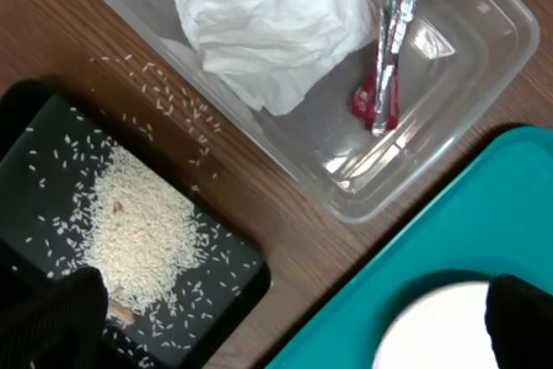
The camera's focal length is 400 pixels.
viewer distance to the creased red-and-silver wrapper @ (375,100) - 323 mm
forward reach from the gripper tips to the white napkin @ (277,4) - 265 mm
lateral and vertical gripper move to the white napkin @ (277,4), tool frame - Left 18 mm; up 36 mm
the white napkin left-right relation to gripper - Left
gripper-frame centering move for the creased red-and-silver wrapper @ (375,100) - Right 61 mm; down 34 mm
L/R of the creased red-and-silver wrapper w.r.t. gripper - Right
